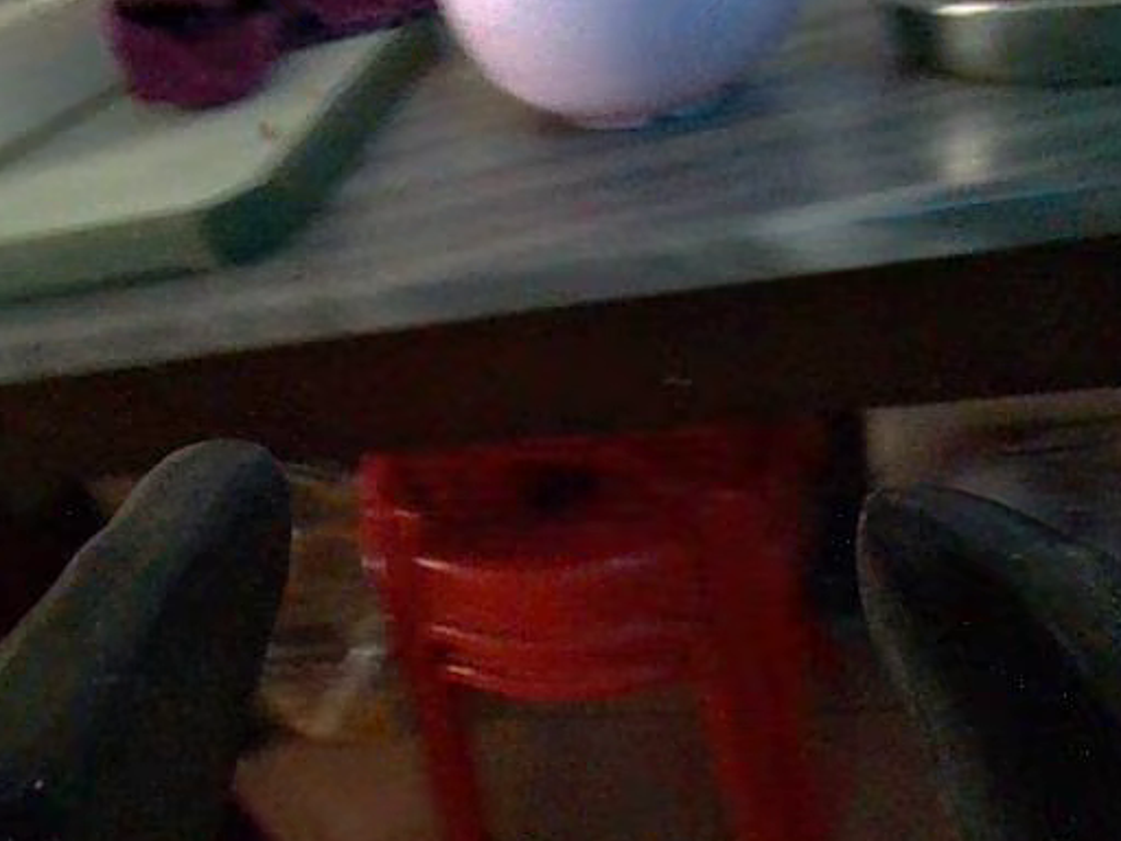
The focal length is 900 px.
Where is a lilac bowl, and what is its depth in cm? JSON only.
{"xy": [625, 9], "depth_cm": 26.6}
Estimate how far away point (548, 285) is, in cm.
26.2
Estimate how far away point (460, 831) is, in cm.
79.9
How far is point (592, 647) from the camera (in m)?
0.561
